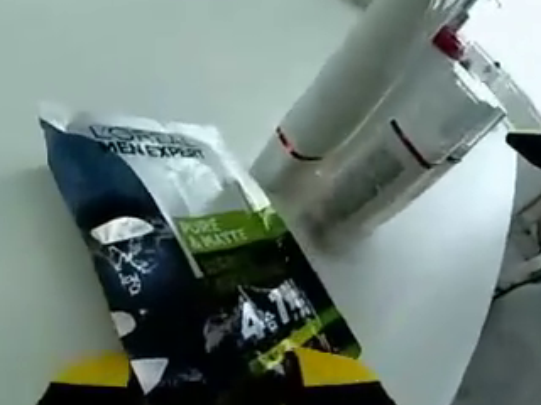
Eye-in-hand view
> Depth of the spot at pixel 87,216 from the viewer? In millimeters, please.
111 millimeters.
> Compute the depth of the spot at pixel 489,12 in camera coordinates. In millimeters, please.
1801 millimeters.
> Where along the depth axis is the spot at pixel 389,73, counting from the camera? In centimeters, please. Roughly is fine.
15 centimeters.
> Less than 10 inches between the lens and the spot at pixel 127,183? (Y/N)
Y.
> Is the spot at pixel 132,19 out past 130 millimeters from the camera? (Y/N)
Y.
